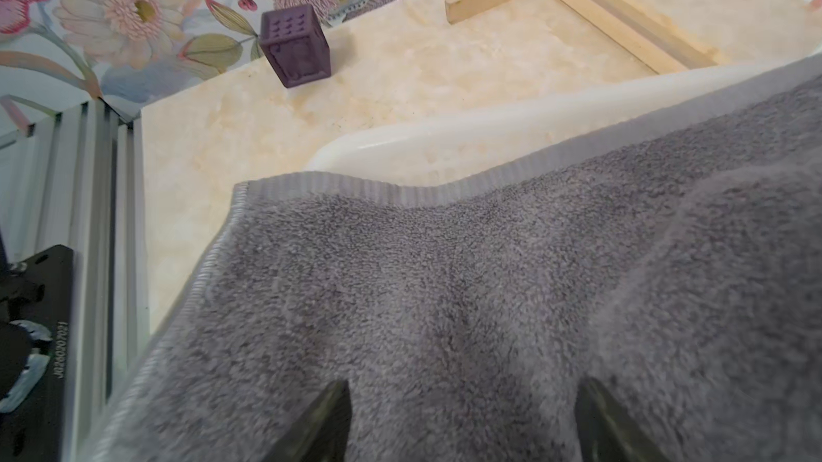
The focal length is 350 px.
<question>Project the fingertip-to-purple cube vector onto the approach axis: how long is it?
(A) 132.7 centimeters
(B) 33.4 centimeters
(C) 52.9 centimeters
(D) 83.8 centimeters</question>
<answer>B</answer>
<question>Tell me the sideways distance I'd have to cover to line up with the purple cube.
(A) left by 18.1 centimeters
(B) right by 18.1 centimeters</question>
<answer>A</answer>
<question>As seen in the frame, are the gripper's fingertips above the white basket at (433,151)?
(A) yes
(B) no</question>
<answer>B</answer>
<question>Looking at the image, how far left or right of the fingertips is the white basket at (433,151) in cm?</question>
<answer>left by 1.8 centimeters</answer>
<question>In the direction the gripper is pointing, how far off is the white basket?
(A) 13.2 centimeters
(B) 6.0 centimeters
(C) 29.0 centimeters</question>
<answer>A</answer>
